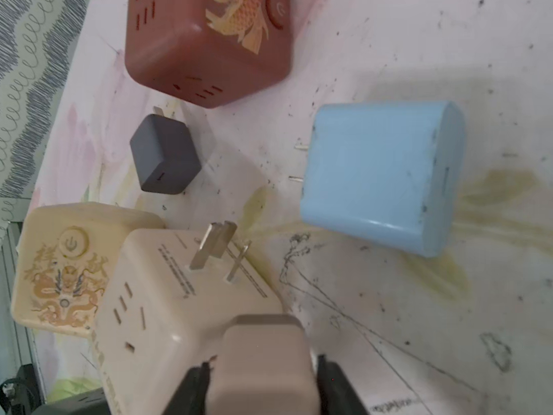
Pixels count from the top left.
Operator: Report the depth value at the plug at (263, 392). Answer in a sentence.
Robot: The distance between the lens and the plug at (263, 392) is 3.2 inches.
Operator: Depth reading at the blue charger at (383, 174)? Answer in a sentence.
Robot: The distance between the lens and the blue charger at (383, 174) is 4.0 inches.
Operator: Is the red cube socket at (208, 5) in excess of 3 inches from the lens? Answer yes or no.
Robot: yes
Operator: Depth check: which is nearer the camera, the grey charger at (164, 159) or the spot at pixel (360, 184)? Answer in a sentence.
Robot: Of the grey charger at (164, 159) and the spot at pixel (360, 184), the lower depth value goes to the spot at pixel (360, 184).
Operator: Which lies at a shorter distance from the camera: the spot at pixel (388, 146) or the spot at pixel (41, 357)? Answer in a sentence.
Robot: Between the spot at pixel (388, 146) and the spot at pixel (41, 357), the one more in the foreground is the spot at pixel (388, 146).
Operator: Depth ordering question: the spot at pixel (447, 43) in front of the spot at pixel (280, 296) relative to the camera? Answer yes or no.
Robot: yes
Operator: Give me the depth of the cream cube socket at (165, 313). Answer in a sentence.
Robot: From the look of it, the cream cube socket at (165, 313) is 4.6 inches from the camera.
